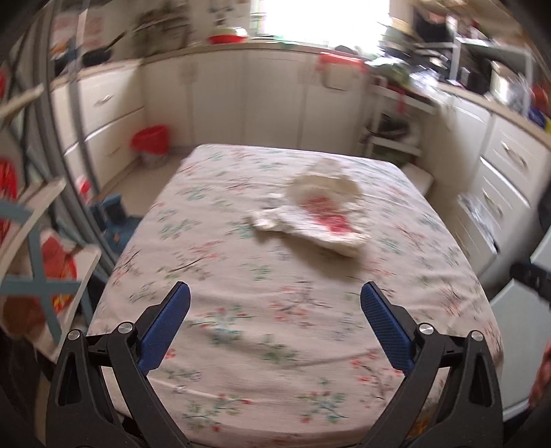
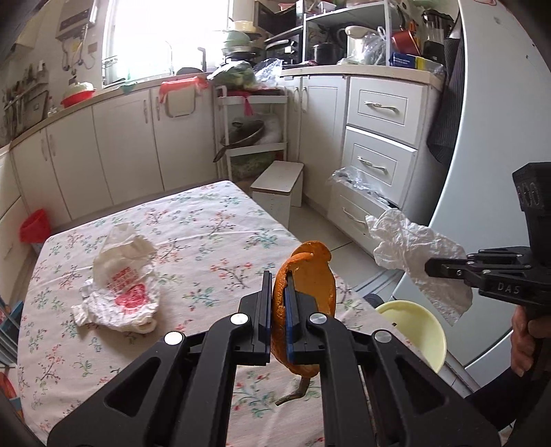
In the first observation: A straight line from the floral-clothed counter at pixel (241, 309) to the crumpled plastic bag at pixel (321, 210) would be eighteen centimetres long.
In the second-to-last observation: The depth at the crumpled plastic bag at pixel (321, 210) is twenty-nine centimetres.
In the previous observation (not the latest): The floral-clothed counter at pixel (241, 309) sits eighteen centimetres from the camera.
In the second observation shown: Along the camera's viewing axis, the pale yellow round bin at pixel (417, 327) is thirty-nine centimetres out.
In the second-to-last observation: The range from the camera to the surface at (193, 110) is one hundred eighteen centimetres.
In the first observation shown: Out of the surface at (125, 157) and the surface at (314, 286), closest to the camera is the surface at (314, 286).
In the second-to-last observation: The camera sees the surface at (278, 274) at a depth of twenty-one centimetres.
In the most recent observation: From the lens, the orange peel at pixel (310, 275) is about thirteen centimetres away.
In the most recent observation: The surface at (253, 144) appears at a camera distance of one hundred nine centimetres.
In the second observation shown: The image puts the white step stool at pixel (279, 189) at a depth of eighty-four centimetres.
